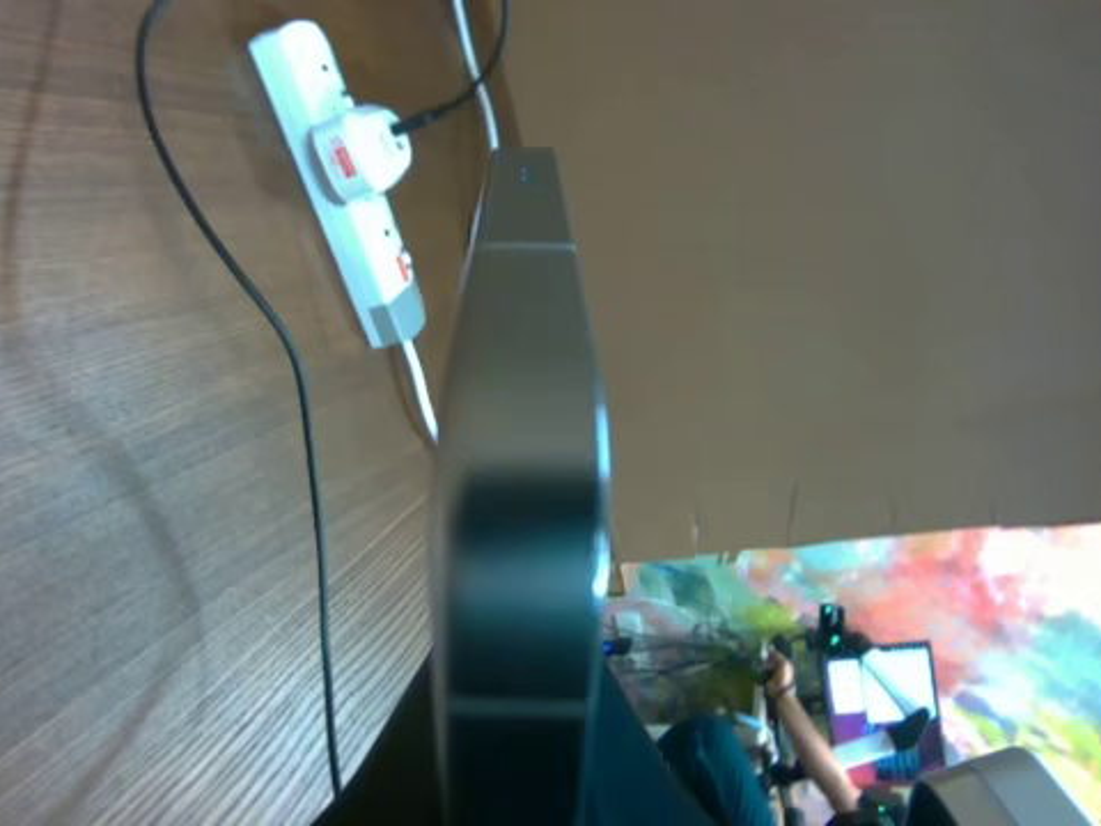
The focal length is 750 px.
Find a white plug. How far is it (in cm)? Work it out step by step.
Location: (361, 150)
Opposite edges: (347, 113), (382, 193)
Size in pixels = sqrt((382 - 347)**2 + (193 - 113)**2) = 87 px
Physical size ~ 4.8 cm
Depth = focal length * physical size / size in pixels = 750 * 4.8 / 87 = 41.4 cm
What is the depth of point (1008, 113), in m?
0.694
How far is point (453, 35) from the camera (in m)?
0.715
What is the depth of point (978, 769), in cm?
14.6
